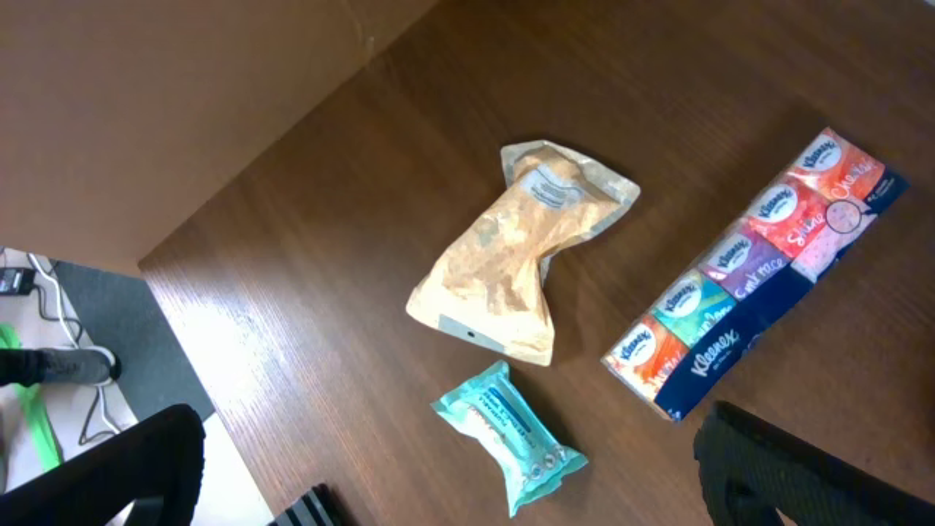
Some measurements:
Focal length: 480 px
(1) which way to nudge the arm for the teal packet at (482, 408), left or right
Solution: right
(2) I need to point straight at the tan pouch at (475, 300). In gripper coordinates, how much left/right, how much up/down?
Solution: right: 0.6 cm; down: 15.5 cm
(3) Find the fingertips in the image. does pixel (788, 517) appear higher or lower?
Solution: lower
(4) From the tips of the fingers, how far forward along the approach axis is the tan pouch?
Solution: 31.7 cm
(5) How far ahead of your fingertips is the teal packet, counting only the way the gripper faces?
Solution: 24.1 cm
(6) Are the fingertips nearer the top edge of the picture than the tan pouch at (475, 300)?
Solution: no
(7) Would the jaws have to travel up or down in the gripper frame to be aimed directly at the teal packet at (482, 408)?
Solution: down
